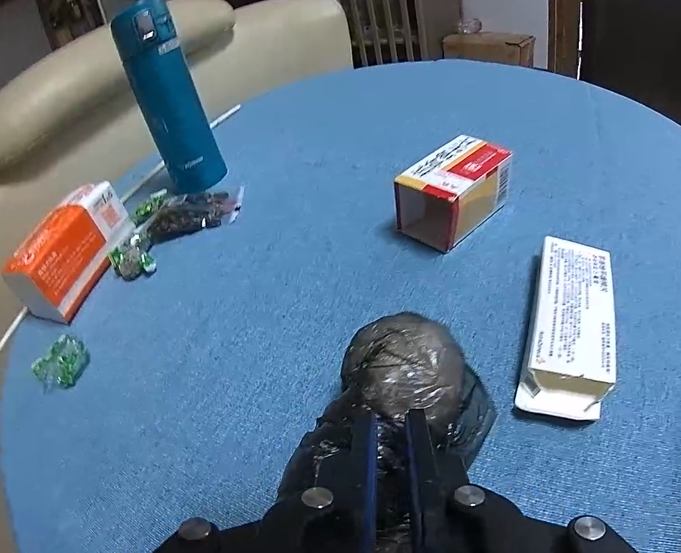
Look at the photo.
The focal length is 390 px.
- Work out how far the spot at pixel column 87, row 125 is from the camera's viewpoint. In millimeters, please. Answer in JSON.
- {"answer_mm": 477}
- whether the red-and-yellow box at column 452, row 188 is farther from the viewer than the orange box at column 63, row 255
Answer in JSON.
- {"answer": false}
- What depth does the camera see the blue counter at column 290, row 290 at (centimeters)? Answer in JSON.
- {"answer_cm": 26.1}
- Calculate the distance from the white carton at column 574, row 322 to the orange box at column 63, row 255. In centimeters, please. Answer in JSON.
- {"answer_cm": 39.5}
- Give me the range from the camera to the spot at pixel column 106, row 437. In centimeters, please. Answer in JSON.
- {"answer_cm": 20.6}
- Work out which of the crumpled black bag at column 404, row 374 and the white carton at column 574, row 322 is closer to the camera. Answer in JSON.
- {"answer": "crumpled black bag"}
